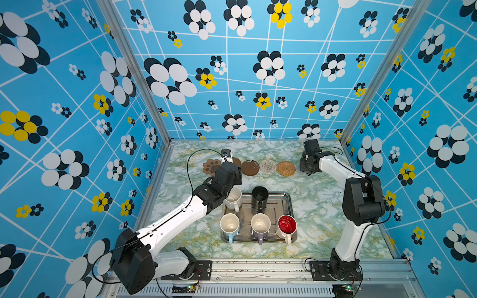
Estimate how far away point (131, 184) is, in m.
0.90
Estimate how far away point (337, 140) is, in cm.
124.8
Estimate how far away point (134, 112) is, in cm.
91.5
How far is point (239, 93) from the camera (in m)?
1.02
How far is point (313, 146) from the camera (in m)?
0.80
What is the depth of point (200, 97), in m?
1.03
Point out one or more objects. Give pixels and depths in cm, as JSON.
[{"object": "multicolour woven round coaster", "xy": [267, 166], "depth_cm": 108.5}, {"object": "dark brown round wooden coaster", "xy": [236, 162], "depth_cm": 111.2}, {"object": "white ceramic mug", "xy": [235, 197], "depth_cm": 95.0}, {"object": "white mug blue handle", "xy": [229, 223], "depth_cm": 86.1}, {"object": "rusty brown round coaster", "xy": [250, 167], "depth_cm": 108.9}, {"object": "black metal mug", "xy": [260, 194], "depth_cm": 91.8}]
